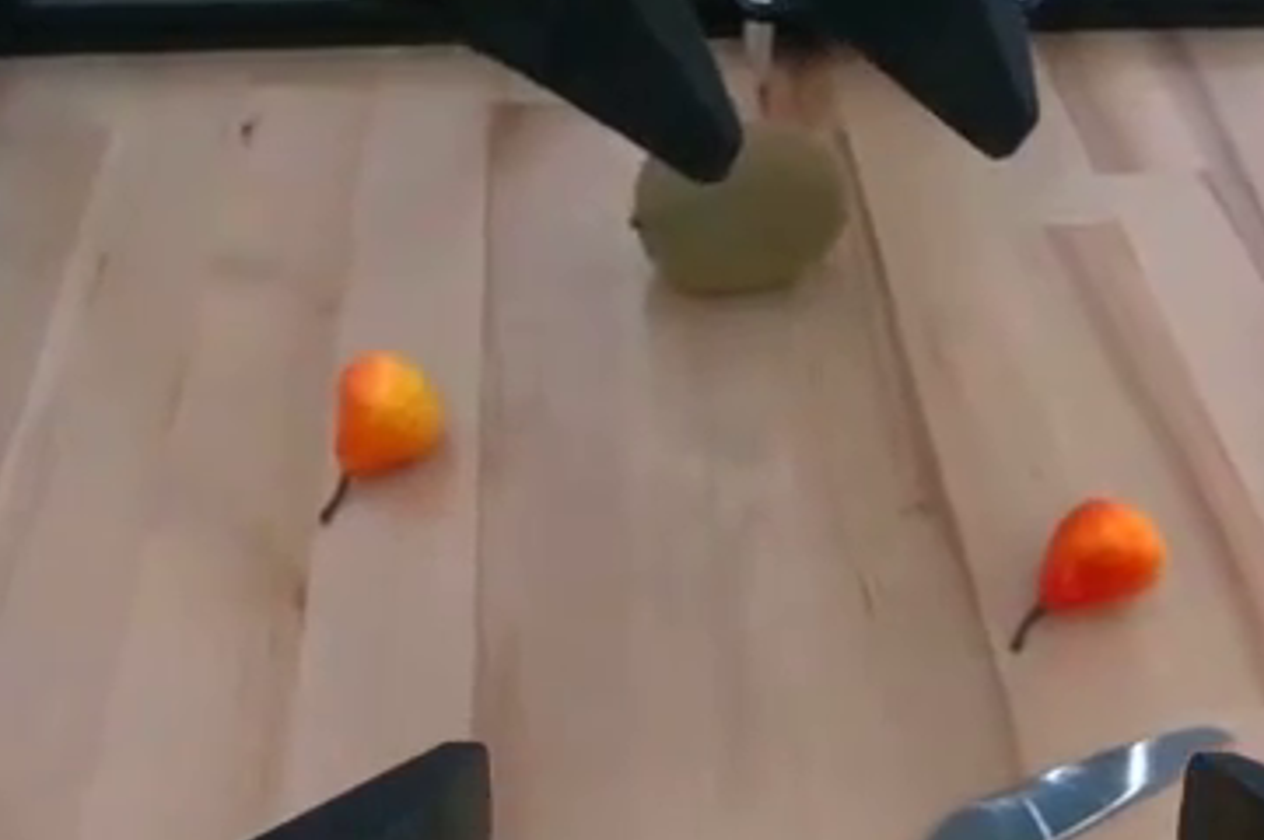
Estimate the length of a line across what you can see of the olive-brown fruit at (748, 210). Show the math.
Real size ≈ 6.7 cm
Edges: (644, 249), (838, 178)
Apparent size = √((838 - 644)² + (249 - 178)²) = 207 px
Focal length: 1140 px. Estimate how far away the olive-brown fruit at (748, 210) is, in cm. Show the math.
Depth = focal length · real size / apparent size = 1140 · 6.7 / 207 = 36.9 cm
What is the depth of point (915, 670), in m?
0.306
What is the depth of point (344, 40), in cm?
46.2
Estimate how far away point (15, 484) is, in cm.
32.7
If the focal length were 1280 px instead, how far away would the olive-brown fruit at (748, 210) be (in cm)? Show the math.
Depth = focal length · real size / apparent size = 1280 · 6.7 / 207 = 41.4 cm
